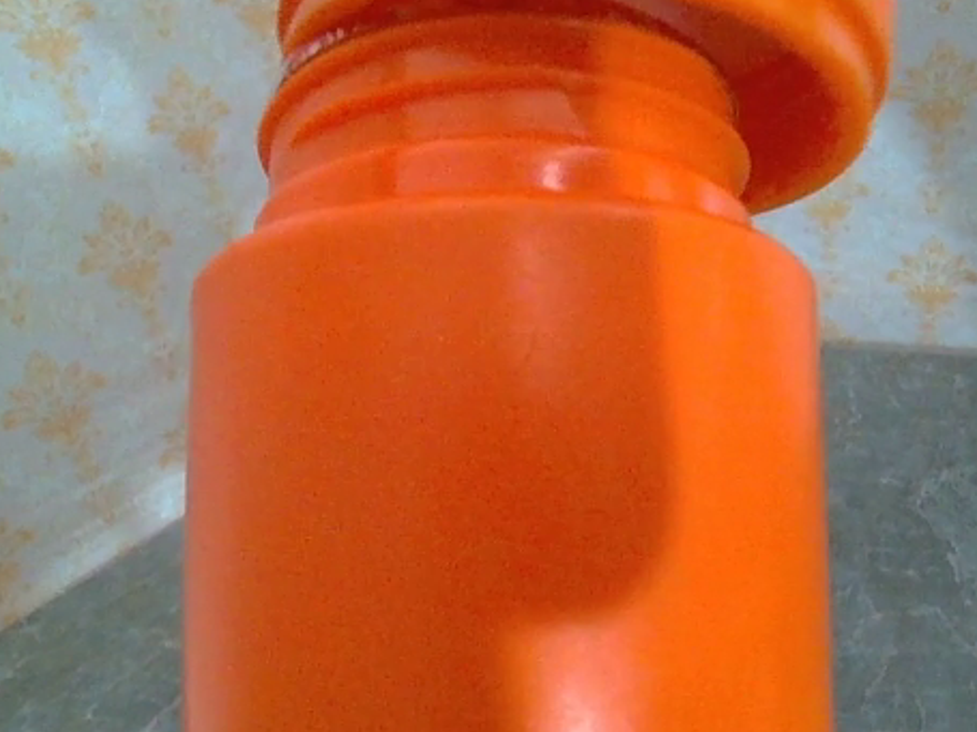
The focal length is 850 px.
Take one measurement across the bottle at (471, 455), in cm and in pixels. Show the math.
True size ≈ 4.7 cm
Opposite edges: (190, 448), (824, 464)
Size in pixels = sqrt((824 - 190)^2 + (464 - 448)^2) = 634 px
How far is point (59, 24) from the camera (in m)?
0.444
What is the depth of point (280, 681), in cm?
5.4
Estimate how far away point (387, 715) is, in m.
0.052
